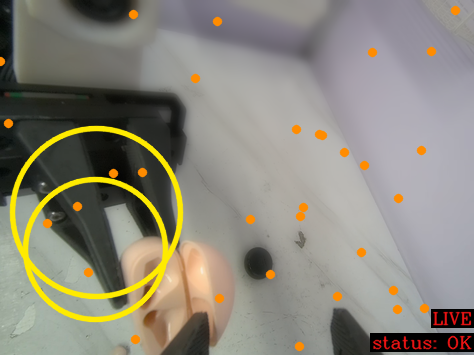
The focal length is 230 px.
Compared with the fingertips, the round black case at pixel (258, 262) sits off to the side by 0.013 m left.
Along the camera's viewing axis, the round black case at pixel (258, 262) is 0.373 m out.
